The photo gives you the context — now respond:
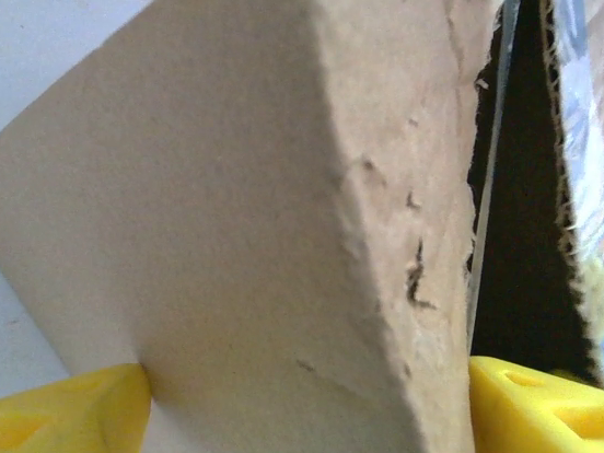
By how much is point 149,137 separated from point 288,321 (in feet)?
0.11

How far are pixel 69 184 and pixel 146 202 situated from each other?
2.5 centimetres

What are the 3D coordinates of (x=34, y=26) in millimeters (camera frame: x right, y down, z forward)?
(-102, -76, 159)

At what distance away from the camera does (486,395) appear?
80 mm

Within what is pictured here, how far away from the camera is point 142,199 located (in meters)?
0.07

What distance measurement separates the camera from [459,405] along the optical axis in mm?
69

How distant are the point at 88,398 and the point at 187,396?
0.069ft

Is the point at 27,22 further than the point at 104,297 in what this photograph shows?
Yes

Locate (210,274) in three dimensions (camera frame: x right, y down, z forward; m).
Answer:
(-0.014, 0.007, 0.065)

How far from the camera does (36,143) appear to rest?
84 mm

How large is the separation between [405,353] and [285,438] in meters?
0.03

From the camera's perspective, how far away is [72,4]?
0.556ft

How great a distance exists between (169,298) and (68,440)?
26 millimetres

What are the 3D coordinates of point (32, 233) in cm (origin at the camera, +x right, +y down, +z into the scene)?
(-6.8, 0.2, 10.7)

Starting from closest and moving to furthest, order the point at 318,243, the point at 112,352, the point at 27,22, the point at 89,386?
the point at 318,243, the point at 89,386, the point at 112,352, the point at 27,22

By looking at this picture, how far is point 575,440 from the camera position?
61 mm

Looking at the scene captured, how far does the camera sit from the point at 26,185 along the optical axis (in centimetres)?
9.5

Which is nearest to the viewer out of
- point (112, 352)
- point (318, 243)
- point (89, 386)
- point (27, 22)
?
point (318, 243)

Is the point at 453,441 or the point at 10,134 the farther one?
the point at 10,134

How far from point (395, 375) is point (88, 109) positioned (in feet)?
0.20

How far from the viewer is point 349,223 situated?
0.163ft

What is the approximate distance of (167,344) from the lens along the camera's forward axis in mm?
84

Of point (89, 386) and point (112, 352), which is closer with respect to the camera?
point (89, 386)
